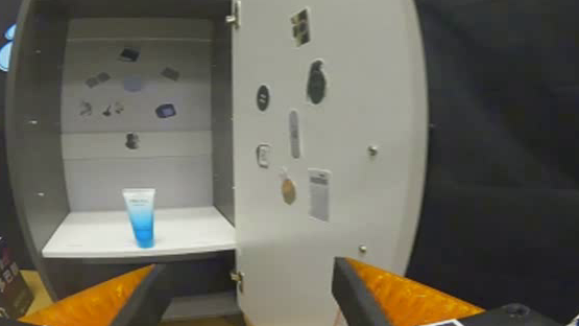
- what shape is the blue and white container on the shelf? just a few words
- tapered, narrower at the bottom
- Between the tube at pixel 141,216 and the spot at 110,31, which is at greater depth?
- the spot at 110,31
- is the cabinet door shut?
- no, it's open
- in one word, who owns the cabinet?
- unknown
